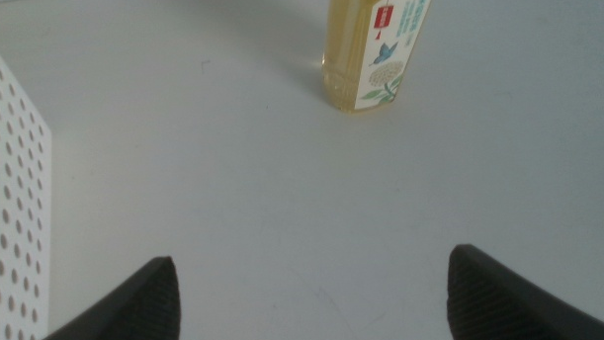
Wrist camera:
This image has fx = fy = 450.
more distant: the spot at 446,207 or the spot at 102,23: spot at 102,23
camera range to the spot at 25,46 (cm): 40.6
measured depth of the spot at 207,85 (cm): 39.1
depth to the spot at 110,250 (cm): 31.7
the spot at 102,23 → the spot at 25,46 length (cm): 7.0
